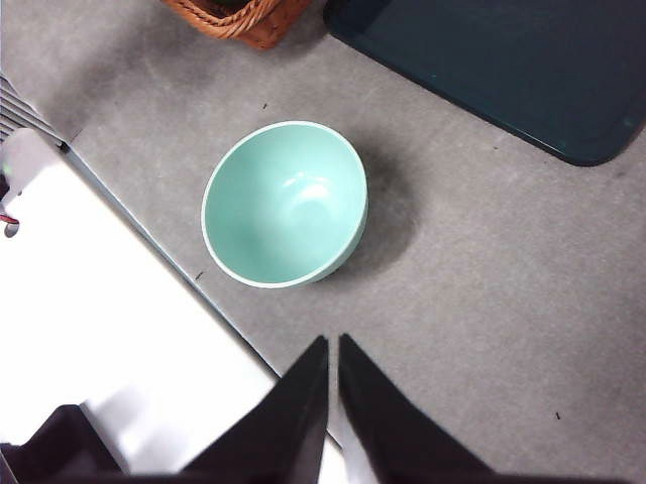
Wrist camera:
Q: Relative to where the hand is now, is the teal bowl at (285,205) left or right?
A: Left.
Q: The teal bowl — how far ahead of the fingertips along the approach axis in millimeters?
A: Around 242 mm.
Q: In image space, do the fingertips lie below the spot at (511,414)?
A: No.
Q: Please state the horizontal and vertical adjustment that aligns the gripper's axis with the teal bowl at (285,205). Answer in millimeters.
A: Left: 37 mm, then down: 32 mm.
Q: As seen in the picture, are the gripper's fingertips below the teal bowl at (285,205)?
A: Yes.
